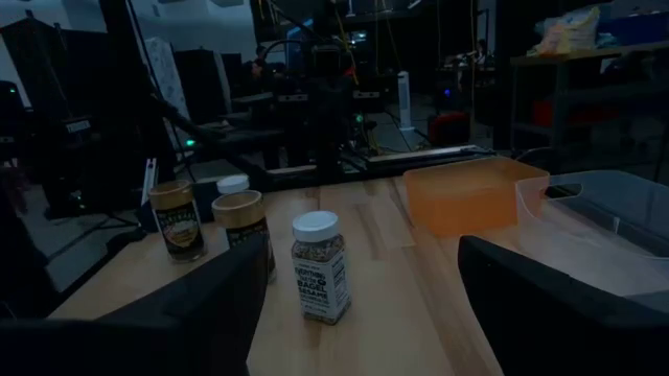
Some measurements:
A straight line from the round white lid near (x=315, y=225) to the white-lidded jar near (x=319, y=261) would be 35 millimeters long.
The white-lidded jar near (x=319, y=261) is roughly 49 millimeters across.
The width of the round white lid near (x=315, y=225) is 43 millimeters.
